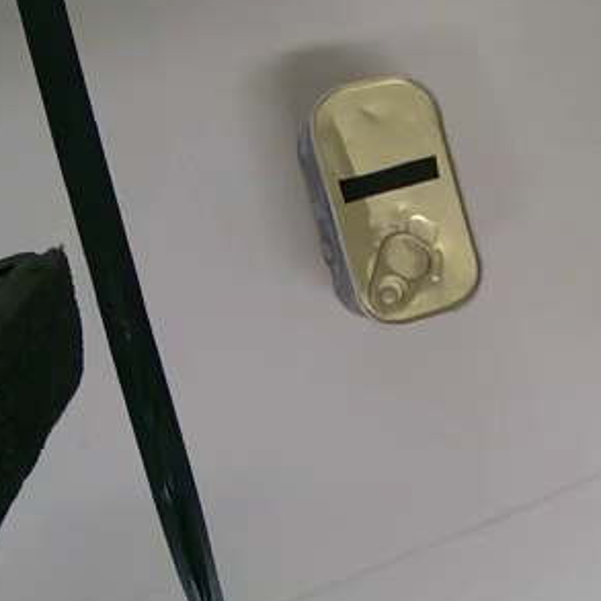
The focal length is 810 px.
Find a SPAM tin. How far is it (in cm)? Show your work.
Location: (396, 199)
Opposite edges: (354, 83), (419, 319)
Size in the image = sqrt((419 - 354)**2 + (319 - 83)**2) = 245 px
Physical size ~ 9.9 cm
Depth = focal length * physical size / size in the image = 810 * 9.9 / 245 = 32.7 cm
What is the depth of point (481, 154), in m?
0.40
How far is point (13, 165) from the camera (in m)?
0.33
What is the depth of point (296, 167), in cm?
36.6
